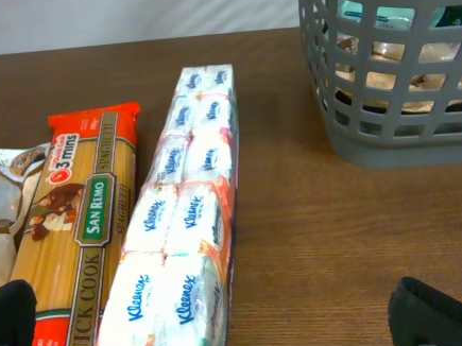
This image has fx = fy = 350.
Which edge of the red spaghetti pack at (80,219), right or left as the camera sees it, should a person grab to hold it at the end nearest the gripper? -> right
With the camera turning leftward, would whatever is at the centre of the current view leave the shot later or earlier than the basket at (415,102)? -> later
